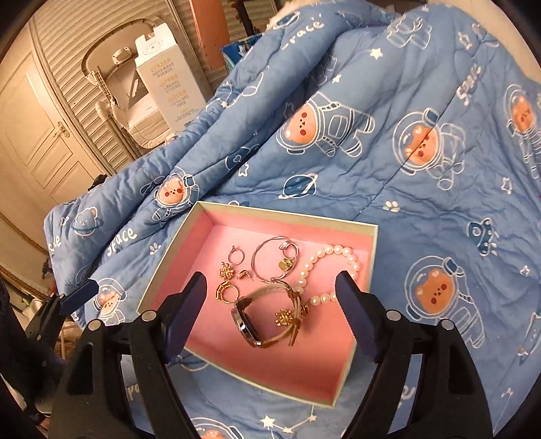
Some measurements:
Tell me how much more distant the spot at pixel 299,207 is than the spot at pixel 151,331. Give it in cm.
19.1 cm
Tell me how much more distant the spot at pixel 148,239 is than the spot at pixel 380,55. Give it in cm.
12.9 cm
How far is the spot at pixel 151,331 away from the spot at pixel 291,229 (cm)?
16.9 cm
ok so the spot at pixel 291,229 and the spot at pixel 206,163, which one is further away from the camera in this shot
The spot at pixel 206,163
